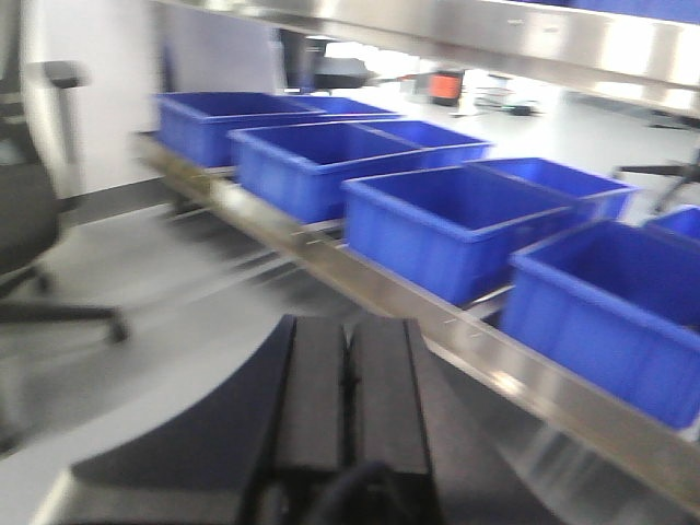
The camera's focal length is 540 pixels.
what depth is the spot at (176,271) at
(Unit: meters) It's 1.83 meters away.
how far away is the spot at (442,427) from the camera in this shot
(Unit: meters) About 0.09 meters.
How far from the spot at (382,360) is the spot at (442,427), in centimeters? It's about 2 centimeters.
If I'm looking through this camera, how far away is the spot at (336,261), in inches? About 49 inches.
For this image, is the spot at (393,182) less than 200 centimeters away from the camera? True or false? true
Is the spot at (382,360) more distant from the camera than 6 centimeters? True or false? true
